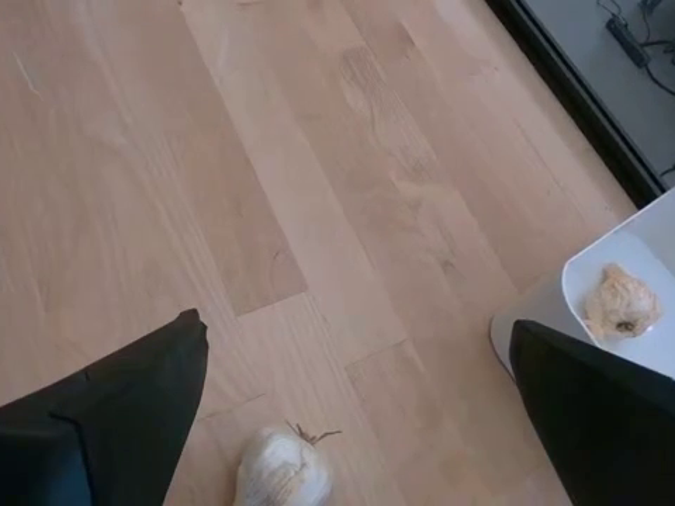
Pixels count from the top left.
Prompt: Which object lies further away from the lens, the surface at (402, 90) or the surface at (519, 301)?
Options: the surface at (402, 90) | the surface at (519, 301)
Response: the surface at (402, 90)

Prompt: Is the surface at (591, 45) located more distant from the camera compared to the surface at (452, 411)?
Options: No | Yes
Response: Yes

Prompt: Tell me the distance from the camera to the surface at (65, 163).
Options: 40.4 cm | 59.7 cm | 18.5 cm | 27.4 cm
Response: 27.4 cm

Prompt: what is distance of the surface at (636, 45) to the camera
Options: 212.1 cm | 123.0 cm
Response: 212.1 cm

